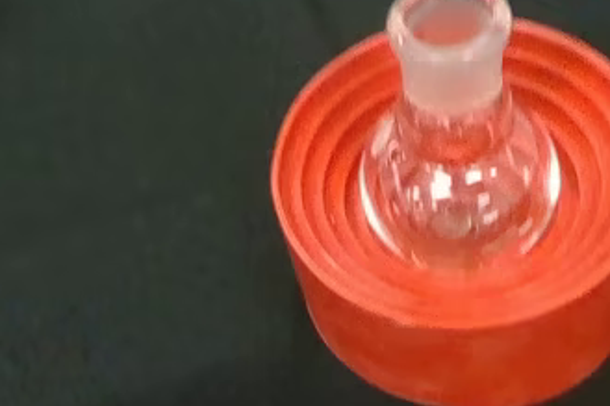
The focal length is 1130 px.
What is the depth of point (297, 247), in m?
0.274
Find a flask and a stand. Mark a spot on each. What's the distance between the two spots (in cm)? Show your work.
Flask: at (457, 141), depth ≈ 26.6 cm
Stand: at (468, 271), depth ≈ 27.6 cm
Offset across the image ≈ 3.2 cm
Depth offset = 27.6 - 26.6 = 1.0 cm
Total distance = √(offset across the image² + depth offset²) = √(3.2² + 1.0²) = 3.4 cm
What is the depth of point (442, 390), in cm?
28.4
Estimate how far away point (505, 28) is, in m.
0.243
